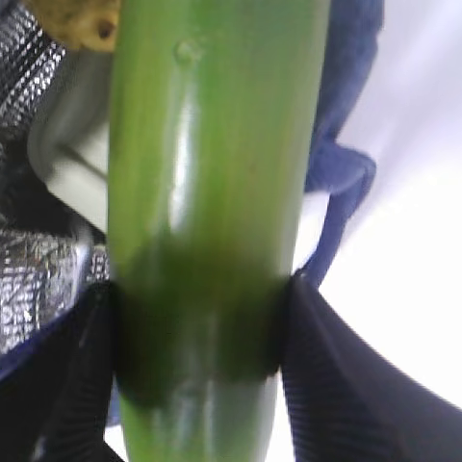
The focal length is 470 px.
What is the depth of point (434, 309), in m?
0.259
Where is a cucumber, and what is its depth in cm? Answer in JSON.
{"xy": [207, 192], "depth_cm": 9.6}
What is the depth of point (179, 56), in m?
0.091
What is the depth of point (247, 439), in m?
0.116
